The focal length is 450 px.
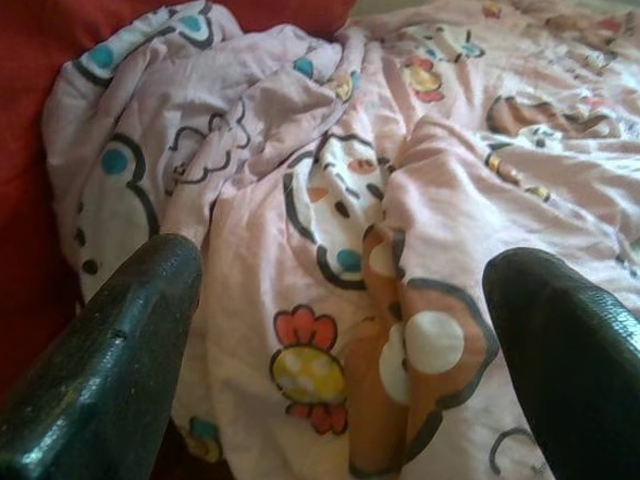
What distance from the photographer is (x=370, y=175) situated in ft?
1.580

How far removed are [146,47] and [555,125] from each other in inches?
21.56

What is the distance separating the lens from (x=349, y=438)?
0.315 meters

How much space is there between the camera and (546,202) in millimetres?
420

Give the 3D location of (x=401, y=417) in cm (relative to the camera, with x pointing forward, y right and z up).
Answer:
(29.8, 5.4, -12.1)

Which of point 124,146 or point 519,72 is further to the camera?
point 519,72

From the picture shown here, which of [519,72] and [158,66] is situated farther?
[519,72]

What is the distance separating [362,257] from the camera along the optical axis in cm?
37.5

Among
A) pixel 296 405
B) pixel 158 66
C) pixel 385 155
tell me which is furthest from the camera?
pixel 385 155

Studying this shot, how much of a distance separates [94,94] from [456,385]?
1.362ft

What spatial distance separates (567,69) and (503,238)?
2.068ft

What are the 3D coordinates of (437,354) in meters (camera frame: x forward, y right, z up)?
(0.290, 0.076, -0.076)

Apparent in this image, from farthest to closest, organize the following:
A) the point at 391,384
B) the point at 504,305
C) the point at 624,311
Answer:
1. the point at 391,384
2. the point at 504,305
3. the point at 624,311

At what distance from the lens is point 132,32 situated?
0.441 meters

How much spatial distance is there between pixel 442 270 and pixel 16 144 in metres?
0.395

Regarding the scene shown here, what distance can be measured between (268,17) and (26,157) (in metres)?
0.390

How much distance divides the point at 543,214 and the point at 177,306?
391mm

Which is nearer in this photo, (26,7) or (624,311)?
(624,311)

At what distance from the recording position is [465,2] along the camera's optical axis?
1.042 meters

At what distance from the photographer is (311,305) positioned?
1.228 feet

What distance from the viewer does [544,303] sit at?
0.079m

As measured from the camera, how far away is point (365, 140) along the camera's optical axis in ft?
1.696

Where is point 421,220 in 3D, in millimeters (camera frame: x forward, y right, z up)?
(348, 79, 15)
